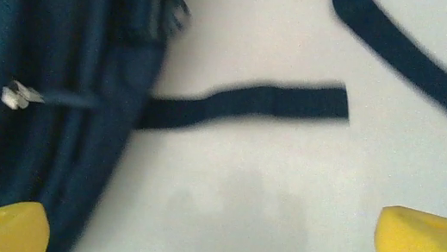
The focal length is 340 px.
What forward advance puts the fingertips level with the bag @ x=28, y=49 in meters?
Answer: 0.099 meters.
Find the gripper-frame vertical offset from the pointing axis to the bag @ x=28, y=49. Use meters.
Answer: 0.017 meters up.
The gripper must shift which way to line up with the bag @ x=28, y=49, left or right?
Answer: Left.
